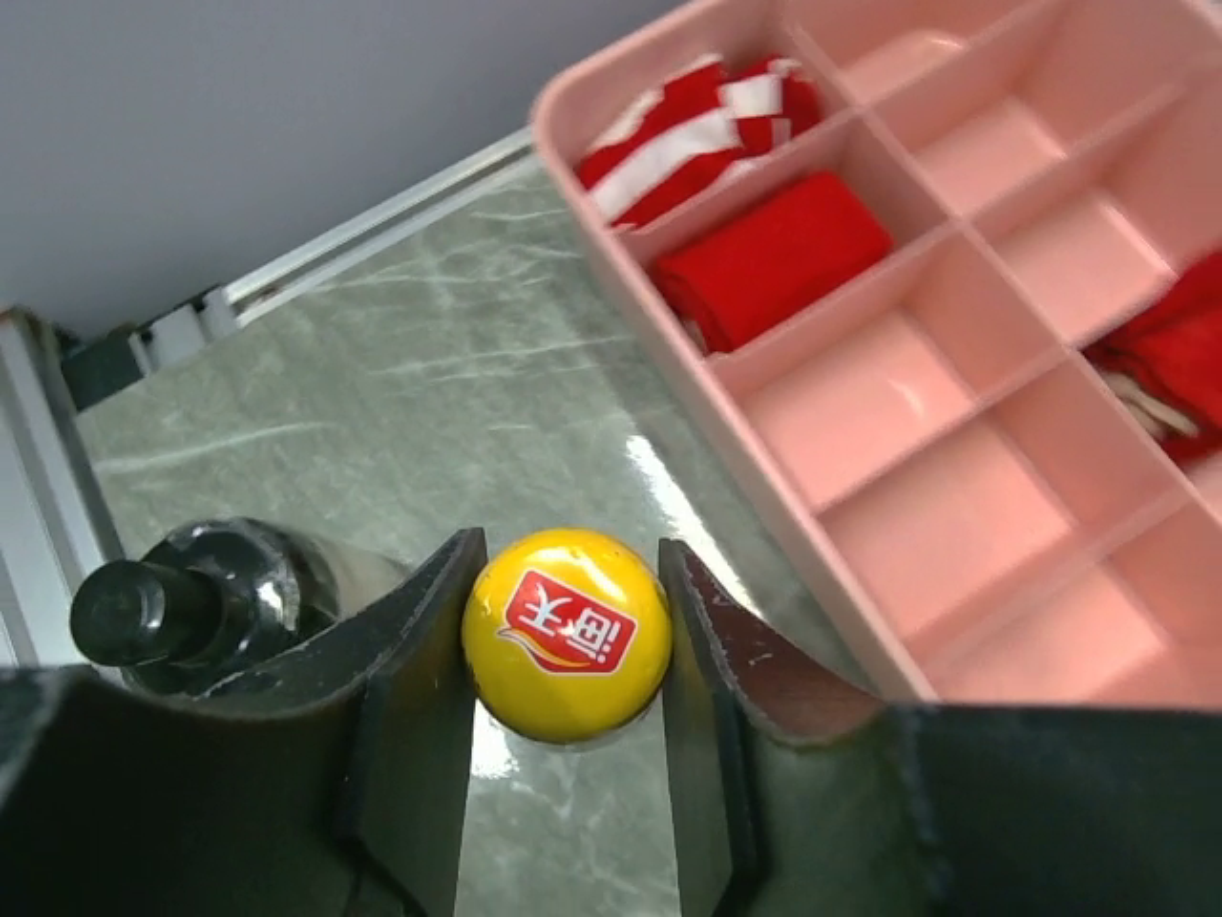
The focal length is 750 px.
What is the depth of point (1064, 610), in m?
0.294
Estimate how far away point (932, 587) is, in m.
0.300
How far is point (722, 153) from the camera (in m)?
0.298
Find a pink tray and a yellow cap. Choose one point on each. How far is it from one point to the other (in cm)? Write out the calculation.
Pink tray: pixel (995, 535), depth ≈ 30.4 cm
Yellow cap: pixel (566, 621), depth ≈ 11.3 cm
Offset across the image ≈ 16.5 cm
Depth offset = 30.4 − 11.3 = 19.1 cm
Distance = √(offset across the image² + depth offset²) = √(16.5² + 19.1²) = 25.2 cm
